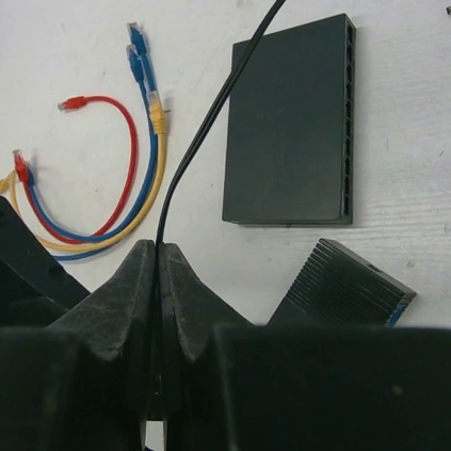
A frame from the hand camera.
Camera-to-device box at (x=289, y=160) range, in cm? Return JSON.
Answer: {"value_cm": 35.6}
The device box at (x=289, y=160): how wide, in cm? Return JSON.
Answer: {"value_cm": 10.1}
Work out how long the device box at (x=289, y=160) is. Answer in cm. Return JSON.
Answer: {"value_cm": 15.8}
